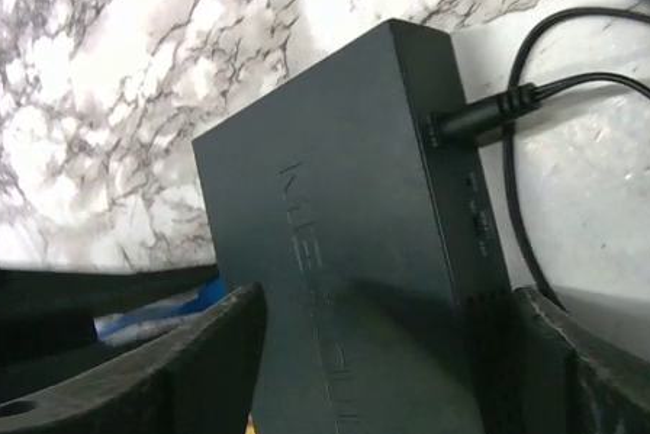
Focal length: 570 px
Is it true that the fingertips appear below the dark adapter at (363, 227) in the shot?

yes

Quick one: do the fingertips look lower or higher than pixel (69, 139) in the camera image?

lower

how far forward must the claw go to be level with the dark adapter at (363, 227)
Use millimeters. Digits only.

16

